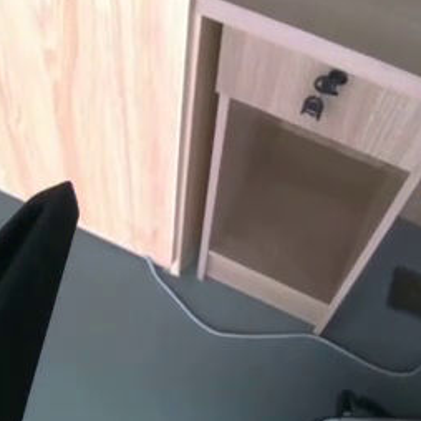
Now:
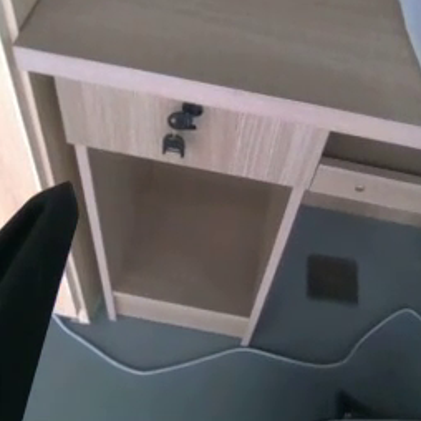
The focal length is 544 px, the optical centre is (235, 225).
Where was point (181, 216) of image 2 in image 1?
[284, 198]
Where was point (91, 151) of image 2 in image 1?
[233, 103]
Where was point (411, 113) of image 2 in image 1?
out of view
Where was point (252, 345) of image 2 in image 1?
[324, 335]
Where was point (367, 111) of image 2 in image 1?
out of view
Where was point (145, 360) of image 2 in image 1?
[222, 323]
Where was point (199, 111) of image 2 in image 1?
[344, 80]
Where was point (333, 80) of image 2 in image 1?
out of view
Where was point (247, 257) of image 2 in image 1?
[339, 250]
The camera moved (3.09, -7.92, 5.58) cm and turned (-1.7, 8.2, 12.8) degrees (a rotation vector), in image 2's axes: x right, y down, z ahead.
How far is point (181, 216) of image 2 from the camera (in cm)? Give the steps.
Same point in image 1: (284, 198)
Lens distortion: small
Without the rotation = (284, 198) rotated by (1.7, -8.2, -12.8) degrees = (198, 180)
Disparity in y = 180 - 216 = -36 px
Pixels from centre = 180 - 225 = -45 px
Depth = (focal length · move down - pixels from centre · move ahead) / disparity = (544 · (-7.92) - (-45) · 5.58) / (-36) = (-4308.48 - (-251.1)) / (-36) = -4057.38 / (-36) = 112.7 cm
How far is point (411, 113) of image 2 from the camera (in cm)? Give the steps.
Same point in image 1: out of view, so can't triangulate
Depth by eye ≈ 53.3 cm
